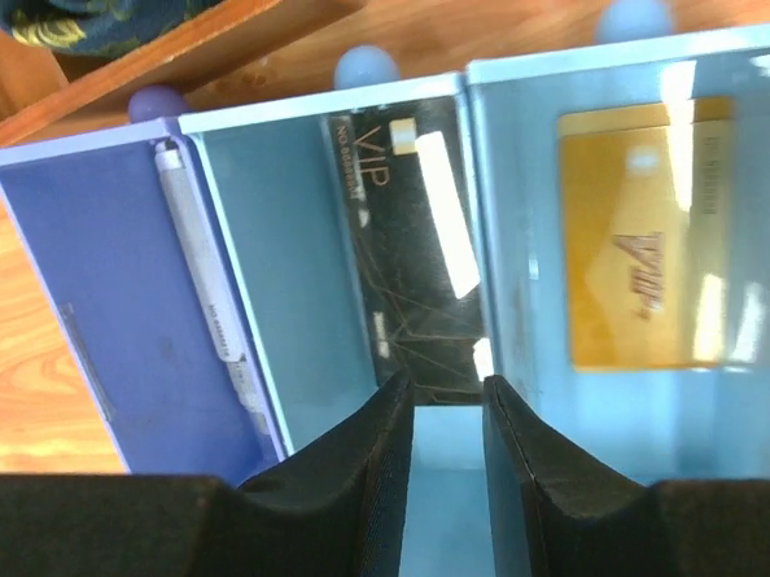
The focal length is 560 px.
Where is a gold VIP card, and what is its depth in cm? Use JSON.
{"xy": [644, 154], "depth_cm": 18.1}
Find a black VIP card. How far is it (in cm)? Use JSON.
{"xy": [393, 141], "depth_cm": 18.7}
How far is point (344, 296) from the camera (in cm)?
22.4
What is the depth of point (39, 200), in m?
0.175
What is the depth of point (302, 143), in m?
0.194
